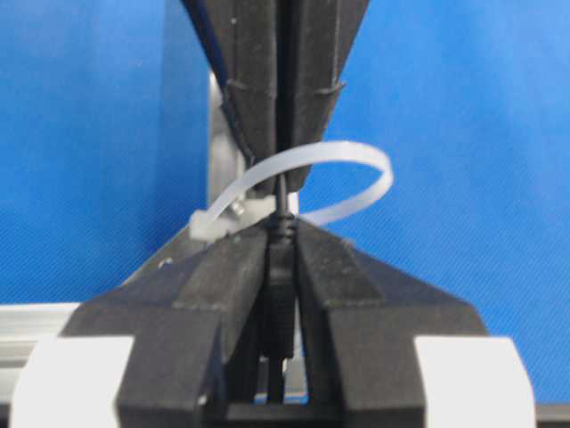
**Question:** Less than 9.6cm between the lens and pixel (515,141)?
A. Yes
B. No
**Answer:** B

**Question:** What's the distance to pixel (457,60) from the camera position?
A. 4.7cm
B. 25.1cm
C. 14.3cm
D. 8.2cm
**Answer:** B

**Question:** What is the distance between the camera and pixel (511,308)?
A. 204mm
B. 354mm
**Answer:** A

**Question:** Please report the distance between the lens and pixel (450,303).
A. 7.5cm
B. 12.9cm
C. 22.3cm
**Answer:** A

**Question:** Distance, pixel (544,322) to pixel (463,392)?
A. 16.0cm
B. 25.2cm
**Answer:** A

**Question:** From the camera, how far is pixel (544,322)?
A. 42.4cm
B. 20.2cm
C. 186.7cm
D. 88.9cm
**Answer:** B

